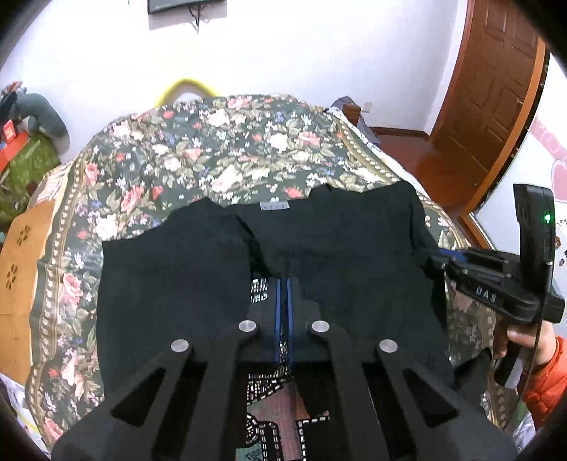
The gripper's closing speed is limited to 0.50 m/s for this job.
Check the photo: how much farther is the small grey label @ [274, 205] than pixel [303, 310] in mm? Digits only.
135
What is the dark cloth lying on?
It is lying on a bed covered with a floral sheet.
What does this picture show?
A black garment is spread out on a bed in a room, with black gripper parts in the foreground and a hand holding a black device at the right.
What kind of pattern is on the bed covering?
A floral pattern with leaves
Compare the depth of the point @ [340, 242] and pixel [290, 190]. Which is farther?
pixel [290, 190]
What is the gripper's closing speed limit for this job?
0.50 m/s
